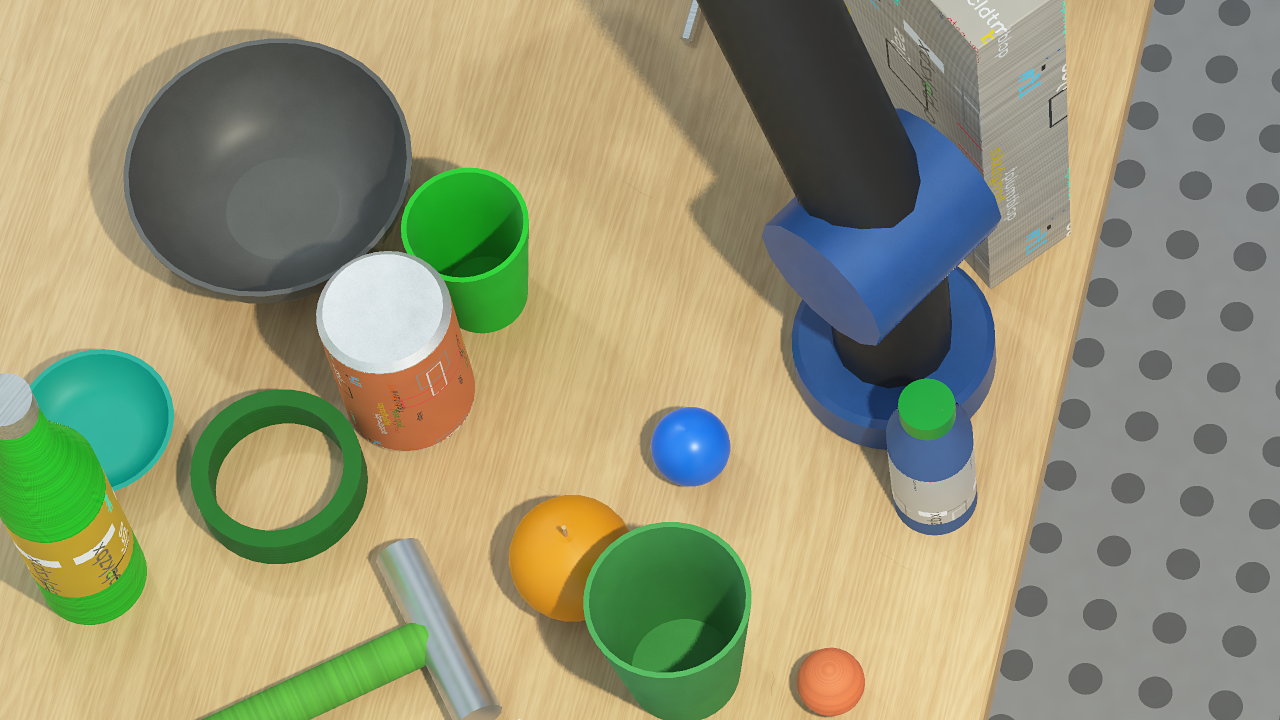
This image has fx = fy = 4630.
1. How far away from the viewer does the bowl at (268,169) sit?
2.67 m
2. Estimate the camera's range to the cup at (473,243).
2.62 m
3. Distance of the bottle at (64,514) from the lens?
2.44 m
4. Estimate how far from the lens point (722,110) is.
2.67 m
